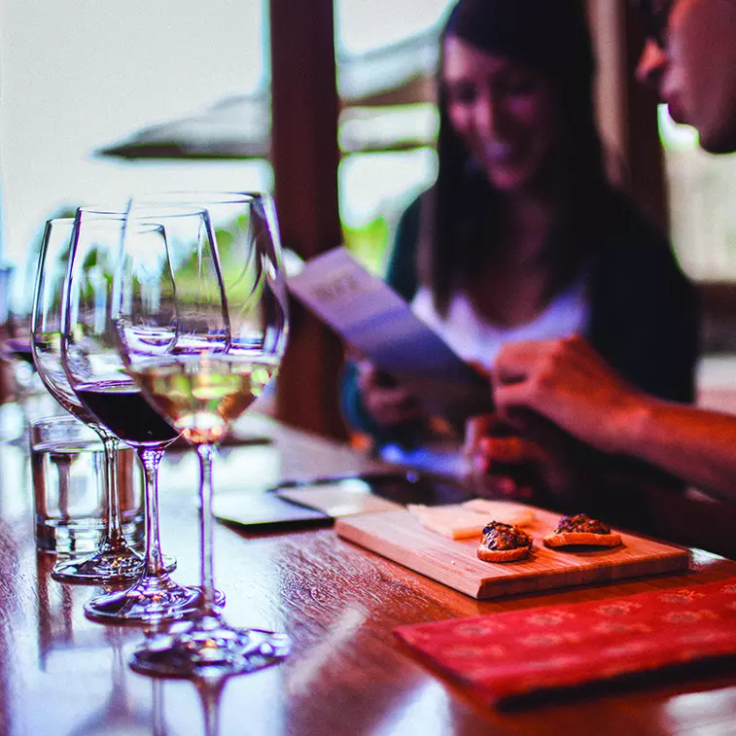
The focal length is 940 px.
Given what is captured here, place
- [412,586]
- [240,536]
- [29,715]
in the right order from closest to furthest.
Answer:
1. [29,715]
2. [412,586]
3. [240,536]

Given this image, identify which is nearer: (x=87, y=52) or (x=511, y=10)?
(x=511, y=10)

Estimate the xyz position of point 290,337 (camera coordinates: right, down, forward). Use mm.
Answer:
(-256, -99, 3092)

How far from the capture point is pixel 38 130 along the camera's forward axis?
284 cm

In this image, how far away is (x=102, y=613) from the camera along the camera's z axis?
61 cm

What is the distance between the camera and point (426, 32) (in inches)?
130

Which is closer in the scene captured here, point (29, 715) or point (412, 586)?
point (29, 715)

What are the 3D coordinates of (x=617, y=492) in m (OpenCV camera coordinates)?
(0.29, 0.14, 1.08)

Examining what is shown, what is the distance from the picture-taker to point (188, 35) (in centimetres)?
295

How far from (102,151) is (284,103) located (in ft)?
1.96

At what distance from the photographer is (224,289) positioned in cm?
58

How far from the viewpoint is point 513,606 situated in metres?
0.60

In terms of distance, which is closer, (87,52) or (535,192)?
(535,192)

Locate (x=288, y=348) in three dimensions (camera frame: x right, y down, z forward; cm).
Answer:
(-26, -6, 311)

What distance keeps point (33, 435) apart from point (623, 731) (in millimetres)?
619

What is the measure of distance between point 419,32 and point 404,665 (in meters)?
3.10

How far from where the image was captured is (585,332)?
6.47ft

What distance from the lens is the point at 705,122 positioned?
1430 mm

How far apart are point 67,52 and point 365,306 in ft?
6.94

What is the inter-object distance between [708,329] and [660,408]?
2.84 m

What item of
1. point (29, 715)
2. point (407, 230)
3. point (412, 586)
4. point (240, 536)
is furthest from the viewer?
point (407, 230)

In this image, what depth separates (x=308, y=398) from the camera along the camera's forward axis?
126 inches

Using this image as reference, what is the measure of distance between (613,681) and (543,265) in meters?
1.70
